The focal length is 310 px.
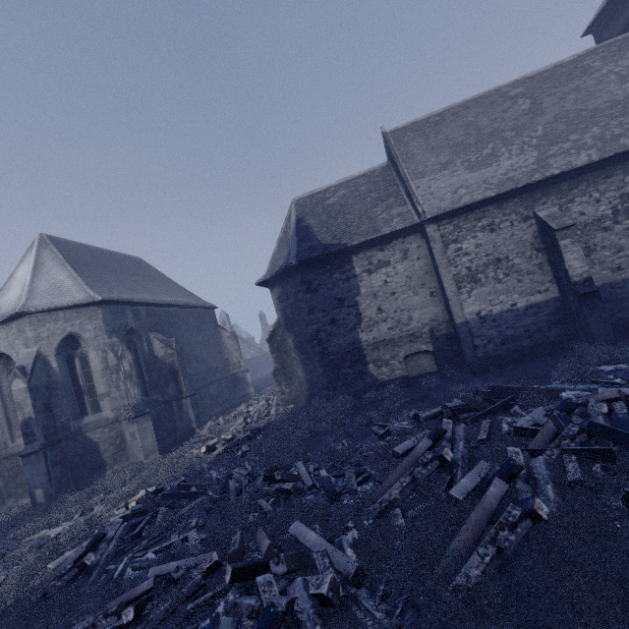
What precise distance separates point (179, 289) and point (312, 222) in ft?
37.8

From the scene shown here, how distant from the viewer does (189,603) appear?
460 cm

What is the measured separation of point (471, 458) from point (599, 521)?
2.40 meters

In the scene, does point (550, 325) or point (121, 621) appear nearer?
point (121, 621)

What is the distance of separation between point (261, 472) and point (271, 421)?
515cm

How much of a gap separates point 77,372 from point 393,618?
1510 cm

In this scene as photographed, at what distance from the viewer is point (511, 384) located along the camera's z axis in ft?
32.1

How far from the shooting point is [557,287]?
496 inches

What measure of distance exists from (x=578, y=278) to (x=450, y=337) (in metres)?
5.01

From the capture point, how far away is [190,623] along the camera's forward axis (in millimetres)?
4117

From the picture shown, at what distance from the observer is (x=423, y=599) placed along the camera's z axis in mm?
3537

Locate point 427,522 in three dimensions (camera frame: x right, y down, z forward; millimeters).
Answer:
(1672, 3088, 4672)

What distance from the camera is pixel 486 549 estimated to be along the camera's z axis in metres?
3.74

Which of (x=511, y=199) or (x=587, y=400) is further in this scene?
(x=511, y=199)

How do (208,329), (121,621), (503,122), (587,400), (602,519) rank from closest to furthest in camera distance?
1. (602,519)
2. (121,621)
3. (587,400)
4. (503,122)
5. (208,329)

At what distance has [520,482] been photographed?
15.9 feet

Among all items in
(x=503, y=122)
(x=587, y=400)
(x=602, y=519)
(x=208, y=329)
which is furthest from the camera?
(x=208, y=329)

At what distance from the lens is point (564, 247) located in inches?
461

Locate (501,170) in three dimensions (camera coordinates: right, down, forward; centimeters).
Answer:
(803, -618, 1349)

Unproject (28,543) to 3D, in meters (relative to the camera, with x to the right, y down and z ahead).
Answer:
(-7.53, 6.03, 8.27)

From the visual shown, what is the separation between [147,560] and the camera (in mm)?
5691

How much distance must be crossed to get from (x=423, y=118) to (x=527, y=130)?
5281mm

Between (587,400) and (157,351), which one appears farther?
(157,351)
